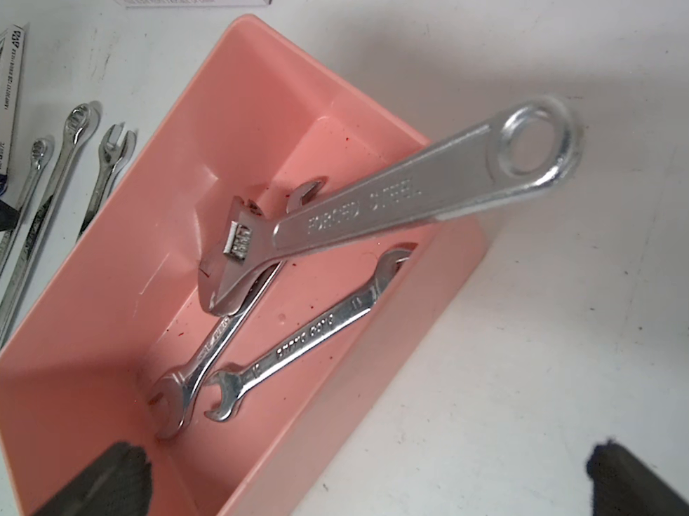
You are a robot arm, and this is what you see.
1. The larger wrench at [82, 120]: nearer than 0.55 m to the end effector's fingertips?
Yes.
